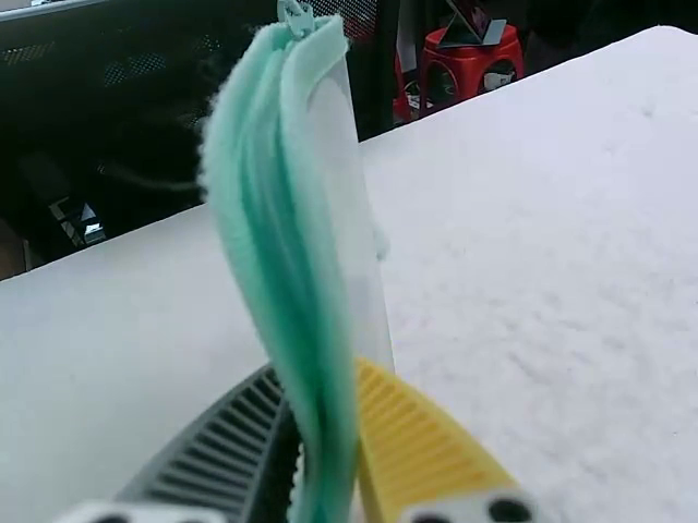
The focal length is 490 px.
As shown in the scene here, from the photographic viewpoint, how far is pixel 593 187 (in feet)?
1.28

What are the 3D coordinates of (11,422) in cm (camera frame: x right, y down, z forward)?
(-23.0, 10.7, 33.4)

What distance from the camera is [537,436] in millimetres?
255

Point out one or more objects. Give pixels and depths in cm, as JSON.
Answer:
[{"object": "pouch", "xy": [289, 196], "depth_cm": 11.2}]

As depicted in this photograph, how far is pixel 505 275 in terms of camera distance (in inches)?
13.43

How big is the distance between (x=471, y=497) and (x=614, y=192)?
0.36 m

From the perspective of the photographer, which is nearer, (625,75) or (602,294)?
(602,294)

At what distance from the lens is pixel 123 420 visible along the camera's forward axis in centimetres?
31.6

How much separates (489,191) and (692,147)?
0.548ft

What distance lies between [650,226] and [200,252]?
0.35 meters

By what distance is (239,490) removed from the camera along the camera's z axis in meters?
0.09

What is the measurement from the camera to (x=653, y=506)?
0.22 metres

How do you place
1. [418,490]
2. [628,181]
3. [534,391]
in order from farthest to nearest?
[628,181] > [534,391] > [418,490]

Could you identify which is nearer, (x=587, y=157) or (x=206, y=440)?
(x=206, y=440)

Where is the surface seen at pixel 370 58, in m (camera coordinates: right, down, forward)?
(0.026, -0.267, 0.638)

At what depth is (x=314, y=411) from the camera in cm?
11.2

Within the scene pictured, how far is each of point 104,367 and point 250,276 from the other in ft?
0.98

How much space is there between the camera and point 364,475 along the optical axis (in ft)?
0.33
